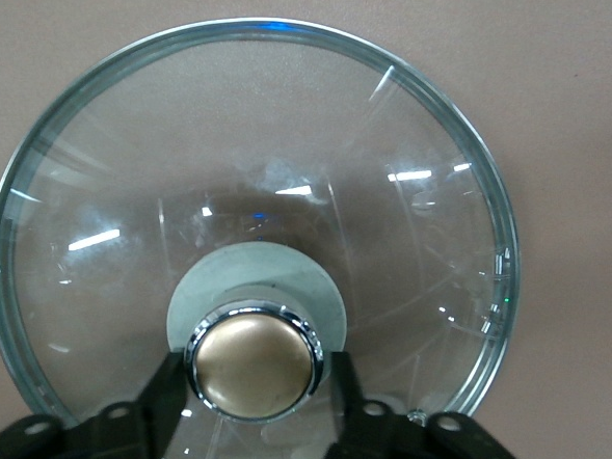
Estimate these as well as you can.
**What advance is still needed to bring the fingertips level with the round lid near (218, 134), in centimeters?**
1.8 centimetres.

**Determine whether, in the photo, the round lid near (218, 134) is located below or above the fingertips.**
The round lid near (218, 134) appears above the fingertips in the photo.

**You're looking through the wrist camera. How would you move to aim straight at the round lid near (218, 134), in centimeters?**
Translate 1.7 centimetres left and 9.8 centimetres up.

